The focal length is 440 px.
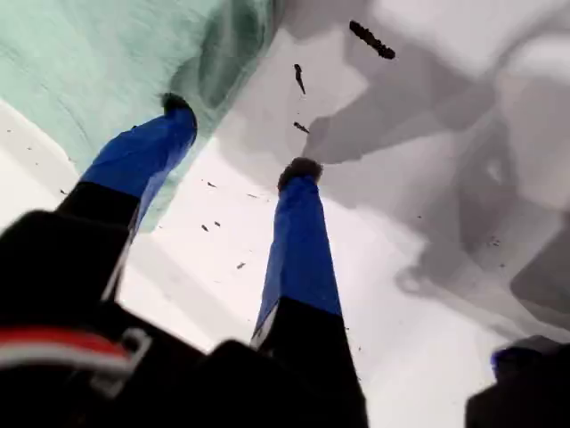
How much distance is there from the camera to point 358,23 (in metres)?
0.14
